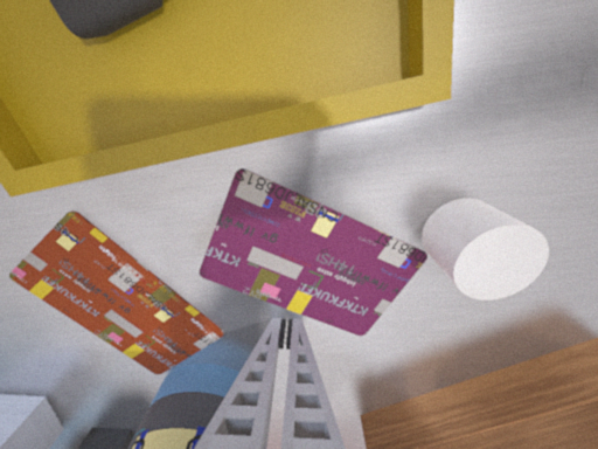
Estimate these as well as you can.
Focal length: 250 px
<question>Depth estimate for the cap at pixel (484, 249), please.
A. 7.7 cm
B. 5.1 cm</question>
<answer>A.</answer>
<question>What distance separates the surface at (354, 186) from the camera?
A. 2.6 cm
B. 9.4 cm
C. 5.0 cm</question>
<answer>B.</answer>
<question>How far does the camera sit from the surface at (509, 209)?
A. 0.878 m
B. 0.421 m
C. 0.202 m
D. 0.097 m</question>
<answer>D.</answer>
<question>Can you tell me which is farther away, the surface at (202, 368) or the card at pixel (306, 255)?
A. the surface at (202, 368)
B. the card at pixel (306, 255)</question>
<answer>A.</answer>
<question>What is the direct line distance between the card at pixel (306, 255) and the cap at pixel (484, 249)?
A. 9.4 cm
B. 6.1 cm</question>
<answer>B.</answer>
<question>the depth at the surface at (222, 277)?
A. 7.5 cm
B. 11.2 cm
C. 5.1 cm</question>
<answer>B.</answer>
